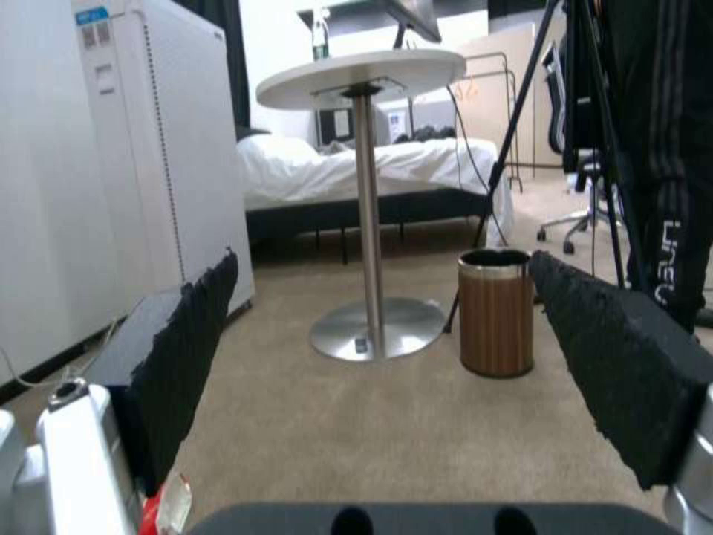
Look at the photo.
Question: From where this photo was taken, how far away is pixel [481, 85]?
1. 513 cm
2. 992 cm
Answer: 1

Question: Pixel [466, 237] is how far from the camera?
1. 84 cm
2. 273 cm
3. 152 cm
4. 490 cm
Answer: 2

Question: Which has the larger distance to the camera, pixel [562, 406] or pixel [146, 44]?
1. pixel [562, 406]
2. pixel [146, 44]
Answer: 2

Question: From the camera, how far is pixel [491, 62]?
1. 267 cm
2. 987 cm
3. 513 cm
4. 139 cm
Answer: 3

Question: More than 100 cm between the camera and pixel [468, 163]?
1. No
2. Yes
Answer: 2

Question: Estimate depth: pixel [73, 281].
1. 79 cm
2. 154 cm
3. 300 cm
Answer: 2

